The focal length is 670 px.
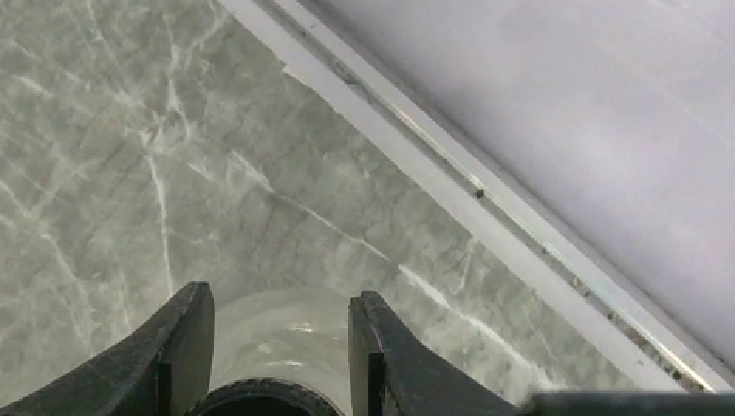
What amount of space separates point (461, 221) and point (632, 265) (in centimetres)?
10.0

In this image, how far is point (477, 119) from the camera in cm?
38.9

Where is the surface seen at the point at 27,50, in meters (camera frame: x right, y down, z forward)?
(-0.197, -0.091, 0.373)

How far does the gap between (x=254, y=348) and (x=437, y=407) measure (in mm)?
270

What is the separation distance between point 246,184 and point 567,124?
16.7 centimetres

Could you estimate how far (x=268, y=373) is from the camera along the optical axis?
33.6 cm

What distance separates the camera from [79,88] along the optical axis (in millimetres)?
369

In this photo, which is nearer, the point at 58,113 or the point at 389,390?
the point at 389,390

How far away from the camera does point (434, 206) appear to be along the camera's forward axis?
0.367 meters

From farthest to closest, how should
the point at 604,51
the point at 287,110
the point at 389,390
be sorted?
the point at 287,110 > the point at 604,51 > the point at 389,390

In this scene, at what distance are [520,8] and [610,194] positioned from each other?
4.54 inches

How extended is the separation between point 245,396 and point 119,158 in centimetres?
30.0

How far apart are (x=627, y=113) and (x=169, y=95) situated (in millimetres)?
236

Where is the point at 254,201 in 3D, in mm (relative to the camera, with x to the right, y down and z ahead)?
(-62, -3, 359)

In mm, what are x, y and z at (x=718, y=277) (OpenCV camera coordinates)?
(172, 34, 344)

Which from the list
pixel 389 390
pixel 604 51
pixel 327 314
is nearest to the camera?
pixel 389 390

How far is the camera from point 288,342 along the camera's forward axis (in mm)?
340

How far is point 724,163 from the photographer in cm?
27.8

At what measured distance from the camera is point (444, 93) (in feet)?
1.297

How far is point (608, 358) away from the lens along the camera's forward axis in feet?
1.154

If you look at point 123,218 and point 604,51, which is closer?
point 604,51

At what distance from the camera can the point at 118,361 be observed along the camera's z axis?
98 millimetres
